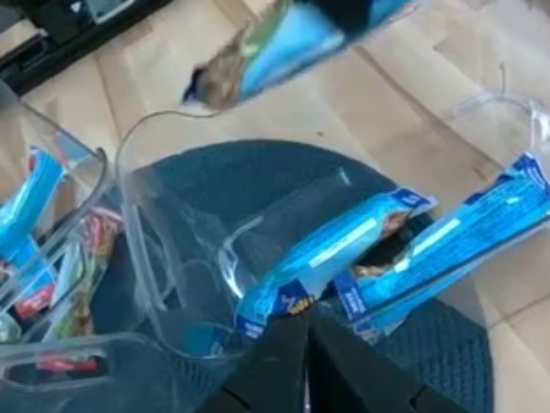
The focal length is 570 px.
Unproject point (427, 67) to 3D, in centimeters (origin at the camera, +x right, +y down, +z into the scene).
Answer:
(11.2, -10.1, 43.0)

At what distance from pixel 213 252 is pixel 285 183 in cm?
7.0

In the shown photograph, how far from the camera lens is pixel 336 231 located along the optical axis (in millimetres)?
330

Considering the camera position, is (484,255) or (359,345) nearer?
(359,345)

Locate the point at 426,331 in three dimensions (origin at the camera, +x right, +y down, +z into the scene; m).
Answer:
(0.080, 0.066, 0.301)

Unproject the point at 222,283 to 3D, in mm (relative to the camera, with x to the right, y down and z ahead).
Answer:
(-35, 51, 371)

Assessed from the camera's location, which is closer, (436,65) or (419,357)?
(419,357)

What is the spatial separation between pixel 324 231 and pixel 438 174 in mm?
88

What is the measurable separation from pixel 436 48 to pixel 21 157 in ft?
1.30

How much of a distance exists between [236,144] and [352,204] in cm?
12.2

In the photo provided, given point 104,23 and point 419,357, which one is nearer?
point 419,357

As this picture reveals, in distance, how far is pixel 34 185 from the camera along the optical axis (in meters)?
0.46

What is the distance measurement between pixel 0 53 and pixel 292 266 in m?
0.58

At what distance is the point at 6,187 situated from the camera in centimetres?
54.0

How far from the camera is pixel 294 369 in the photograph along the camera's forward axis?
79mm

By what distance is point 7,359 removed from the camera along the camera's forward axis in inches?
10.71

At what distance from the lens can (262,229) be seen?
1.272ft

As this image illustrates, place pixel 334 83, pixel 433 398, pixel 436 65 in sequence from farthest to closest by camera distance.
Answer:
pixel 334 83, pixel 436 65, pixel 433 398

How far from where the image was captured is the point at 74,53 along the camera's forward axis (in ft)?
2.08

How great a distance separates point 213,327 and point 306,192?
114 mm

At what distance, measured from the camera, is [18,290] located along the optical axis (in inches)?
16.23

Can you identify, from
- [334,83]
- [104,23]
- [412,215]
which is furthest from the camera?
[104,23]

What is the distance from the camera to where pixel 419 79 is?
0.42 metres
